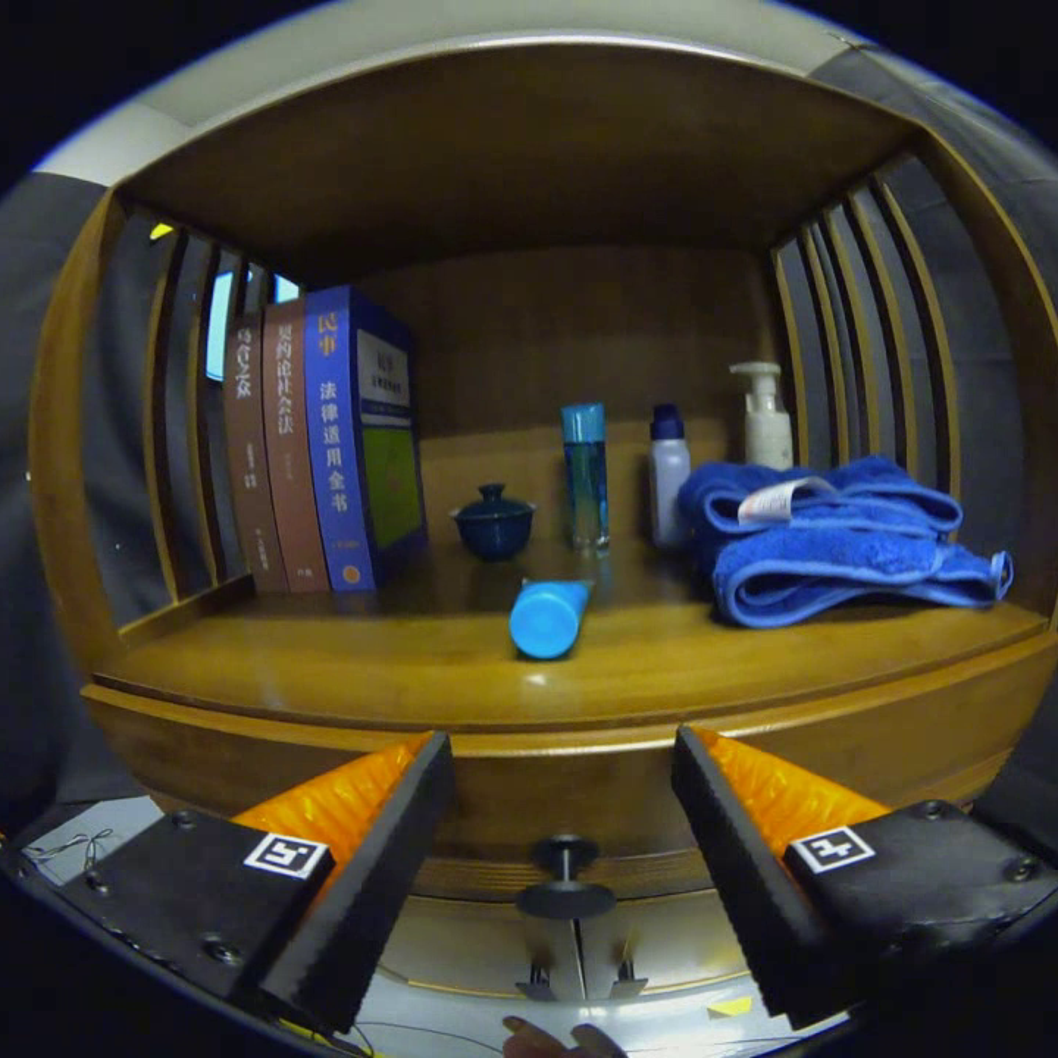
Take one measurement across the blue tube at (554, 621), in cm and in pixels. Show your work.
Physical size: about 3.3 cm
Edge pixels: (509, 621), (581, 621)
Size in pixels = 581 - 509 = 72 px
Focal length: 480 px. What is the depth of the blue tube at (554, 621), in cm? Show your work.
Depth = focal length * physical size / size in pixels = 480 * 3.3 / 72 = 22.0 cm
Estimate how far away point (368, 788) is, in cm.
10.4
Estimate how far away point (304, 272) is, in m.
0.385
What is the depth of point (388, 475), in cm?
38.9
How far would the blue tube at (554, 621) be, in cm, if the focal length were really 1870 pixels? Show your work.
Depth = focal length * physical size / size in pixels = 1870 * 3.3 / 72 = 85.7 cm
